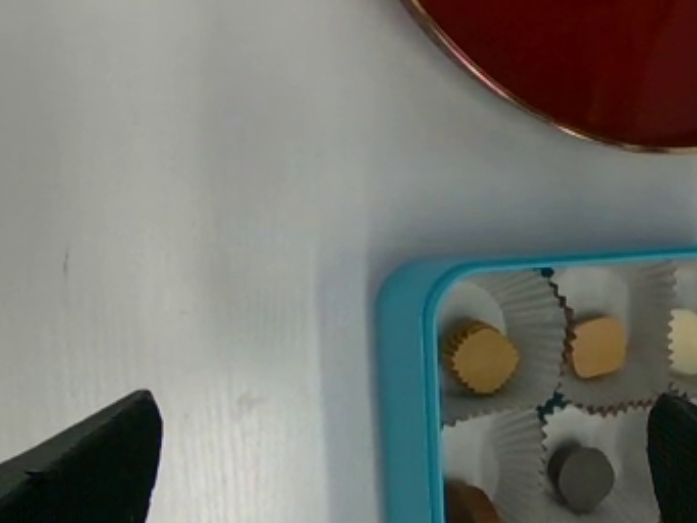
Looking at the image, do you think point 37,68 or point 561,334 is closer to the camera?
point 37,68

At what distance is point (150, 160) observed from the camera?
0.309 meters

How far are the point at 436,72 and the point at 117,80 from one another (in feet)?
0.414

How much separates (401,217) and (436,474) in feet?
0.354

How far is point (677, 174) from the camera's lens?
1.223 feet

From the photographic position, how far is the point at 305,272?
12.82 inches

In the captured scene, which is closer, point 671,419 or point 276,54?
point 671,419

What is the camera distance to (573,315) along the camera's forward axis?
0.353 metres

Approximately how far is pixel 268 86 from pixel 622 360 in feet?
0.637

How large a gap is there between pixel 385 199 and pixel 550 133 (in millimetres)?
83

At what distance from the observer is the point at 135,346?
12.16 inches

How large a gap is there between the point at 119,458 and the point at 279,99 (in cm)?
21.3

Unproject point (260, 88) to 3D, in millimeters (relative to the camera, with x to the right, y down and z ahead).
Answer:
(-33, -66, 320)

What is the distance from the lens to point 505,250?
349 mm

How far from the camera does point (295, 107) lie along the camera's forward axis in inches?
12.73

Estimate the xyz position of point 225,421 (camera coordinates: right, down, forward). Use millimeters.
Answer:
(-48, 63, 318)

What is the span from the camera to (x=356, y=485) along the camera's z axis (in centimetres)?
33.3

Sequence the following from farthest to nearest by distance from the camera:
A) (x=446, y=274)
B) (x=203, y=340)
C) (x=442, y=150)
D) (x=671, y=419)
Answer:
(x=442, y=150) > (x=203, y=340) > (x=446, y=274) > (x=671, y=419)

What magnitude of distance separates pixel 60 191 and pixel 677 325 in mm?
265

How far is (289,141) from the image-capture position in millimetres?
323

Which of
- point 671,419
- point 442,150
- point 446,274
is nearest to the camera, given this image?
point 671,419

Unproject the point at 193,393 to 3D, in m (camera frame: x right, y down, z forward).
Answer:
(-0.060, 0.051, 0.315)
